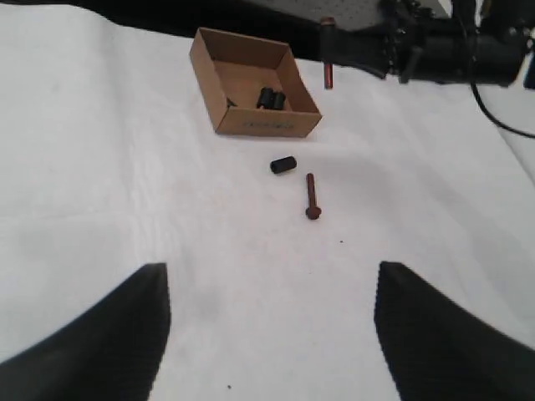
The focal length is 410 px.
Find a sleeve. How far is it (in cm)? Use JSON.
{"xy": [285, 164], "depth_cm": 56.1}
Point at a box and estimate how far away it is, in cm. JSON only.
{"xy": [266, 124], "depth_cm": 56.7}
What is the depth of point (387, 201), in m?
0.632
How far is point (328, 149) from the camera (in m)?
0.641
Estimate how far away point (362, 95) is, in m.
0.767
